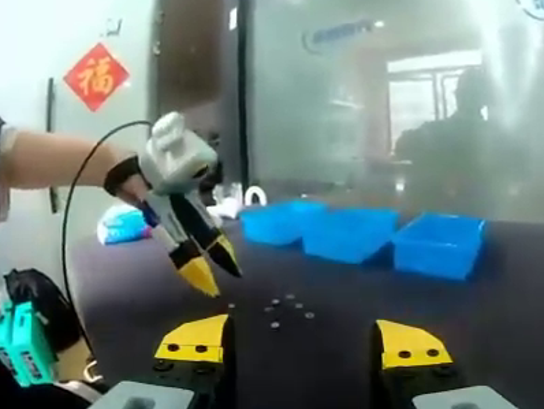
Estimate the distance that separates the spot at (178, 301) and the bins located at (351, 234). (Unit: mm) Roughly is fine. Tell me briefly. roughly 262 mm
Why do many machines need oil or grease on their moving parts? Lubrication reduces friction, so the parts move smoothly and wear out more slowly.
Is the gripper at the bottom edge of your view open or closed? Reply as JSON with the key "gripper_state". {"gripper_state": "open"}
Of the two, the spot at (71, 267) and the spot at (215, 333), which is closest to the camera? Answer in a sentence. The spot at (215, 333) is nearer the lens.
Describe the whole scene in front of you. A dark tabletop holds a scatter of small, light-coloured pieces, with blue plastic containers lined up behind them. On the left, a person's arm reaches over the table with a hand-held gripper that has yellow tips. Beyond the table is a large reflective glass panel, and a red diamond-shaped decoration hangs on a pale surface at the left.
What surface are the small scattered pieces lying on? The small pieces are on the dark tabletop.
